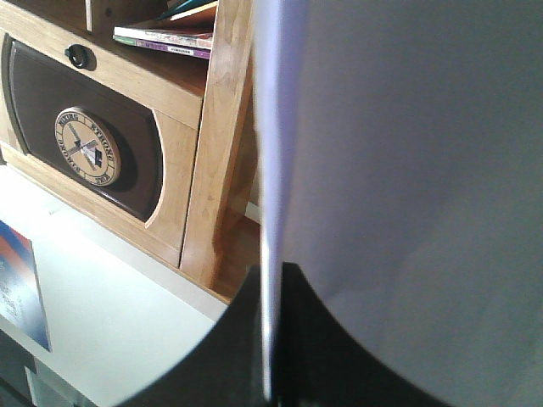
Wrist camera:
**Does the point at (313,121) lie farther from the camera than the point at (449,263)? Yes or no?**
yes

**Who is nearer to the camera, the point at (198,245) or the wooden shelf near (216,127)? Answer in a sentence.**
Of the point at (198,245) and the wooden shelf near (216,127), the camera is closer to the wooden shelf near (216,127).

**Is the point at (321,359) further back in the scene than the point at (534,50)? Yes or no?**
no

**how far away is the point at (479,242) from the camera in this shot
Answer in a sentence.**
The distance from the camera to the point at (479,242) is 228 millimetres.

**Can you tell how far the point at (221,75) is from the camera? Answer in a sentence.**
The distance from the camera to the point at (221,75) is 510 millimetres.

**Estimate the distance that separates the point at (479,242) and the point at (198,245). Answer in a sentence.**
From the point at (479,242) to the point at (198,245) it is 565 millimetres.

